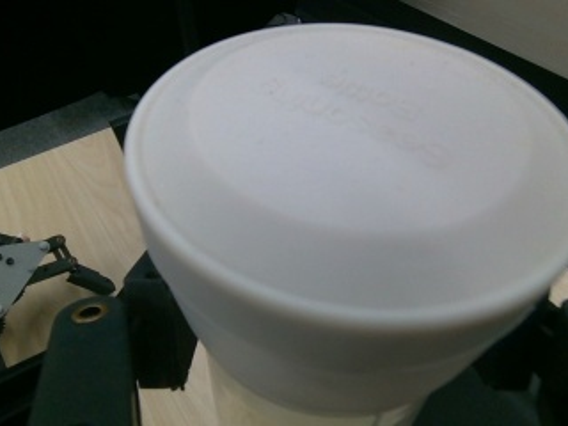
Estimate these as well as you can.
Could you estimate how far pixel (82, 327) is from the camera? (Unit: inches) About 2.5 inches
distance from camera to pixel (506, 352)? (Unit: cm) About 7.4 centimeters
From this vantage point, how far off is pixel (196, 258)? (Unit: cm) About 4.6 centimeters
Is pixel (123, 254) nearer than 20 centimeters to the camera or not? No
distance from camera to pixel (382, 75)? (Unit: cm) About 6.8 centimeters
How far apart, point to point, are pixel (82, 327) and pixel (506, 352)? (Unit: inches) About 3.1 inches
